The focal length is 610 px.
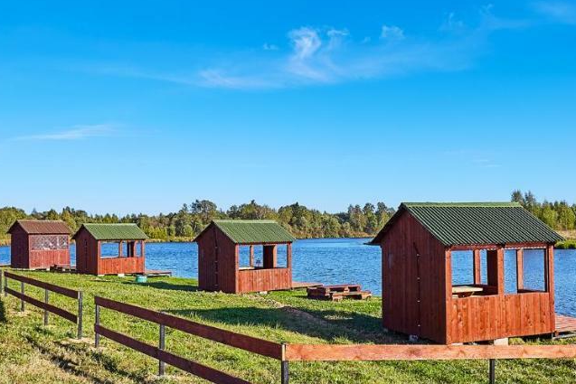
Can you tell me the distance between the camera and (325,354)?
7916 millimetres

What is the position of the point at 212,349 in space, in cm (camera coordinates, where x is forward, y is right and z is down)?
(1402, -164, 358)

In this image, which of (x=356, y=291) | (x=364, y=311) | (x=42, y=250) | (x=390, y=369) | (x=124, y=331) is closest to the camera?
(x=390, y=369)

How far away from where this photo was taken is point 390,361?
1383 centimetres

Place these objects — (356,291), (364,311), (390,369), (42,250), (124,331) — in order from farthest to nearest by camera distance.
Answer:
1. (42,250)
2. (356,291)
3. (364,311)
4. (124,331)
5. (390,369)

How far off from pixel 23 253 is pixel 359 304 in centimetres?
3411

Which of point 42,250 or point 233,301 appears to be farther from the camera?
point 42,250

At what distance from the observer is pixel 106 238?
43243mm

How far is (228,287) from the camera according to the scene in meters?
31.6

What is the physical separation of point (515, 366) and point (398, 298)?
18.8 ft

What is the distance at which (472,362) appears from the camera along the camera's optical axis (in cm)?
1331

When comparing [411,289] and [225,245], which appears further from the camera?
[225,245]

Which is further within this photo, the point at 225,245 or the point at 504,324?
the point at 225,245

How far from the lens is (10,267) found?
2006 inches

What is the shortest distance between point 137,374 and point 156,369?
44 centimetres

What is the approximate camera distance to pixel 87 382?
34.5 feet

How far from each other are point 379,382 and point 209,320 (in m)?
9.94

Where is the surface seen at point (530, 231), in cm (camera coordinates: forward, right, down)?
(1750, 723, 120)

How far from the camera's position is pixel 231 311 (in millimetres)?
22723

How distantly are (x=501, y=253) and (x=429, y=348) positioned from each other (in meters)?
10.1

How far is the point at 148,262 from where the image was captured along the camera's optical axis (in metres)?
76.2

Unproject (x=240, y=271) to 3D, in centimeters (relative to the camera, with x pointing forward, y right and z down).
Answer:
(3158, -232, 411)

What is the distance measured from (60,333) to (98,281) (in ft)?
73.3
